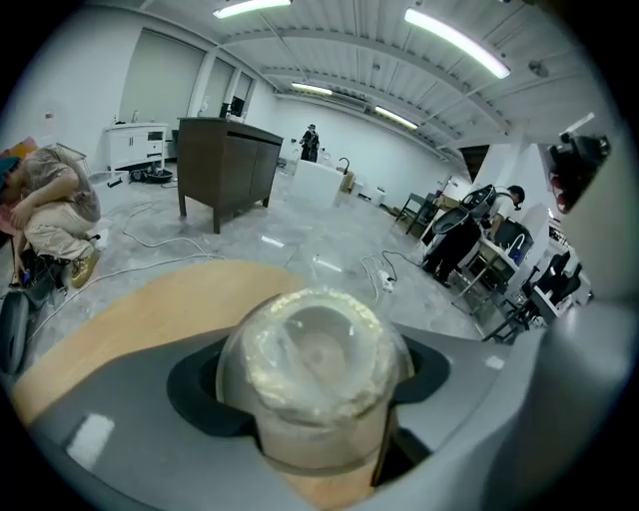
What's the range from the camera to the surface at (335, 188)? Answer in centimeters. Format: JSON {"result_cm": 216}
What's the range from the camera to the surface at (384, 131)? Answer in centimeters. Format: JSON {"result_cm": 395}
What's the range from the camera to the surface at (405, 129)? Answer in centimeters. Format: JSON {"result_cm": 359}
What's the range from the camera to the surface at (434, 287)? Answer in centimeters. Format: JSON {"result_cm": 151}
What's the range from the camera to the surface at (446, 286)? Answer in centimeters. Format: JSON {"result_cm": 164}
